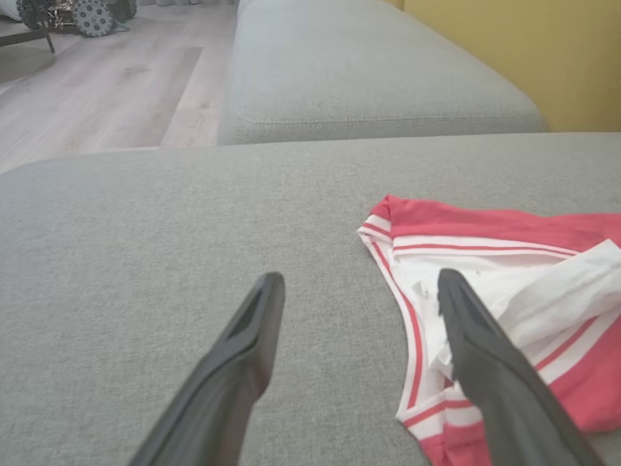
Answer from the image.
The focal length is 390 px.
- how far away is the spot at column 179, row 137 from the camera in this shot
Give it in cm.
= 132.3
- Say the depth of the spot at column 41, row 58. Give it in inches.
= 80.8
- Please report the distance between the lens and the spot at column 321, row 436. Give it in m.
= 0.189
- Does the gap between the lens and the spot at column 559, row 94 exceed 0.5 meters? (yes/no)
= Yes.
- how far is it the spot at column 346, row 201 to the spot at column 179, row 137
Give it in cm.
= 111.9
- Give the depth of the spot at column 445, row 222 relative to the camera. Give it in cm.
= 26.8
